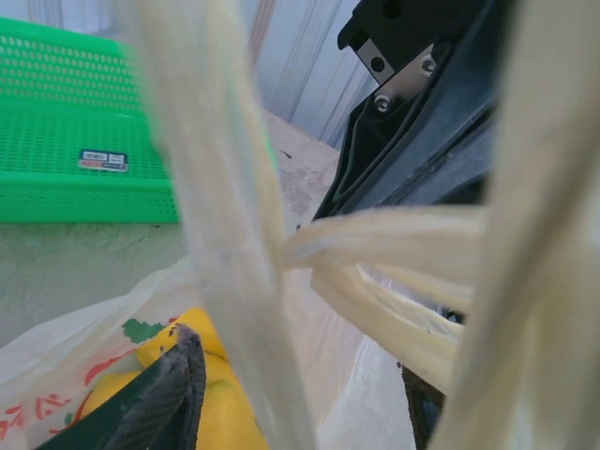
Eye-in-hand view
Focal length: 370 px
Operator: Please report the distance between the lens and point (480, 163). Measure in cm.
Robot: 8.5 centimetres
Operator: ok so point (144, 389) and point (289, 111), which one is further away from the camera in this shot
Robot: point (289, 111)
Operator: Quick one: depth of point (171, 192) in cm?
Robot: 35.6 centimetres
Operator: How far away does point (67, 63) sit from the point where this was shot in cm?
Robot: 45.9 centimetres
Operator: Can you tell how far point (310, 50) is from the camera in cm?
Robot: 66.4 centimetres
